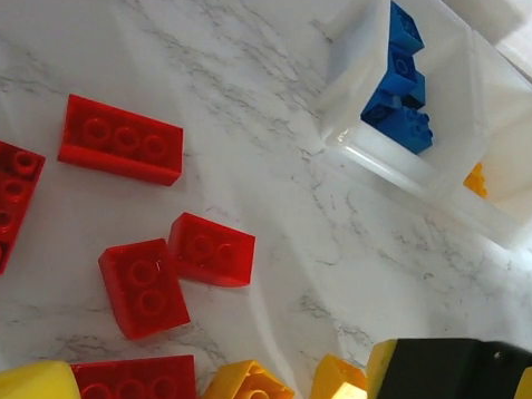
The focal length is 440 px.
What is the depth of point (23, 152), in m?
0.207
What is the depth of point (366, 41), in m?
0.341
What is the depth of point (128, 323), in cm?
21.1
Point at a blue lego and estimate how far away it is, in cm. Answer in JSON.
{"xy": [406, 38], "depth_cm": 36.8}
